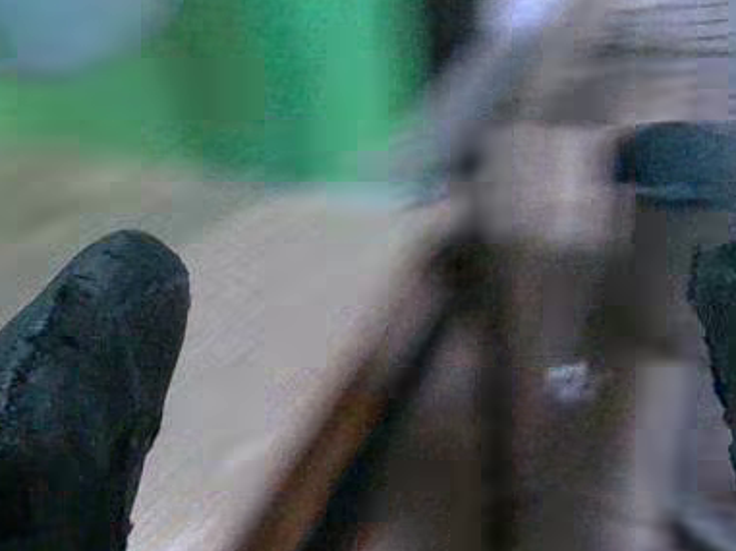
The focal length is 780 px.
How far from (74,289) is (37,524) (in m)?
0.023

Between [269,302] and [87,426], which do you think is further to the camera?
[269,302]

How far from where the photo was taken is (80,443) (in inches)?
2.88

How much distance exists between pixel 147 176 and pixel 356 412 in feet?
0.609

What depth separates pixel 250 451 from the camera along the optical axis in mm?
263

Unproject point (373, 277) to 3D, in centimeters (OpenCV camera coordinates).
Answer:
(0.3, 0.1, 33.3)

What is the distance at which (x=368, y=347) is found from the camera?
0.326 meters

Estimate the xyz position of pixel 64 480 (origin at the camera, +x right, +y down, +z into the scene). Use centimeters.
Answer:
(-2.6, 1.8, 7.1)

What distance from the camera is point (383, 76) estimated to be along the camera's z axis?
1.139 ft

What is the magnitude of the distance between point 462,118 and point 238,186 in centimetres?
13.2

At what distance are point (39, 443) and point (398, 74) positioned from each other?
0.314m

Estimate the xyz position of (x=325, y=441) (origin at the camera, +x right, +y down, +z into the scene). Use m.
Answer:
(-0.016, 0.062, 0.302)

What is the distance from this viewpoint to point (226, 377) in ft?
0.957

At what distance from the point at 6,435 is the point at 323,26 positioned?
30.2 centimetres

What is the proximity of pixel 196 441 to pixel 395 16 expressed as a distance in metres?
0.203

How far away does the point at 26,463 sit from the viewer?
0.215 feet

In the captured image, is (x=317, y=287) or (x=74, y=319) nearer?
(x=74, y=319)

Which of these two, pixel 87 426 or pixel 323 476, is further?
pixel 323 476

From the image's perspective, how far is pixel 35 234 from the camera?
15.39 inches

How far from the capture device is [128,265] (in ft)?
0.294

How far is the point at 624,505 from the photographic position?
3.250ft
